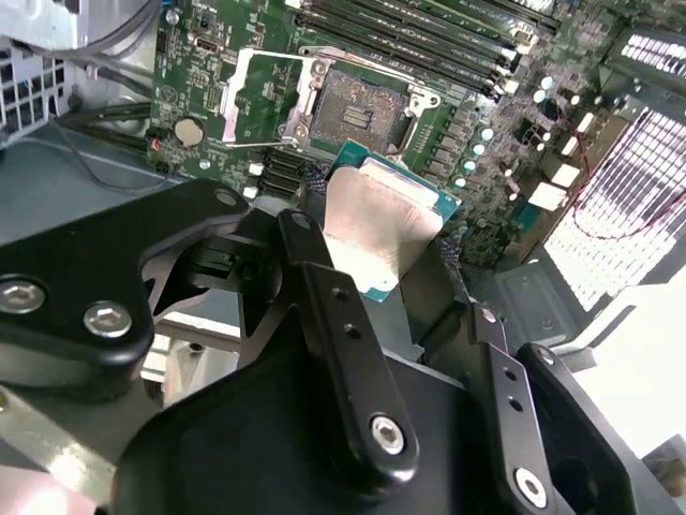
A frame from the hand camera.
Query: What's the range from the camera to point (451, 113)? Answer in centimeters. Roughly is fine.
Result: About 30 cm
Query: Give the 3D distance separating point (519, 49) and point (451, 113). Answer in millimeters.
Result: About 57 mm
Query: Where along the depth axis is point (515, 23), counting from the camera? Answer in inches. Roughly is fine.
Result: About 10 in
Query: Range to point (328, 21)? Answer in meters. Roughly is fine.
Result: About 0.27 m
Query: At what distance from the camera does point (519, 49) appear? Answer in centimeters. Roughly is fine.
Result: About 27 cm
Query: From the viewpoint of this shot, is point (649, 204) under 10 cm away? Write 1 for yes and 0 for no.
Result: 0
